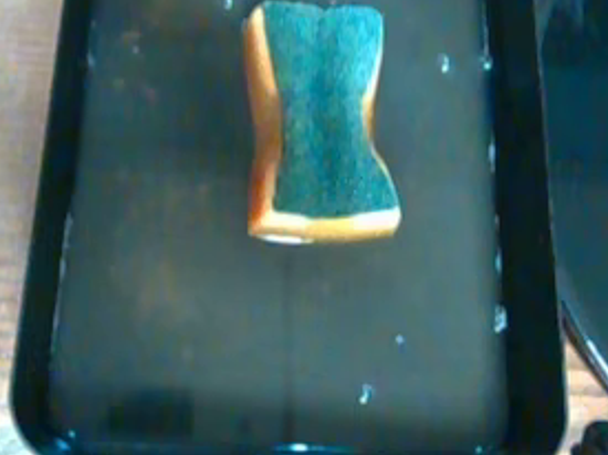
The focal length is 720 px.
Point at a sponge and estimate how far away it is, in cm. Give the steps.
Pixel: (321, 182)
Edges: (320, 9), (324, 241)
Size in pixels = sqrt((324 - 320)**2 + (241 - 9)**2) = 232 px
Real size ~ 9.3 cm
Distance = focal length * real size / size in pixels = 720 * 9.3 / 232 = 28.9 cm
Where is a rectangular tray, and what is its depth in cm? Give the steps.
Pixel: (228, 354)
Edges: (47, 134), (544, 147)
Size in pixels = sqrt((544 - 47)**2 + (147 - 134)**2) = 497 px
Real size ~ 19.2 cm
Distance = focal length * real size / size in pixels = 720 * 19.2 / 497 = 27.8 cm
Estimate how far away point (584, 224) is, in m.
0.307
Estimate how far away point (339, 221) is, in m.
0.266
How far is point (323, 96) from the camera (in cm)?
27.6
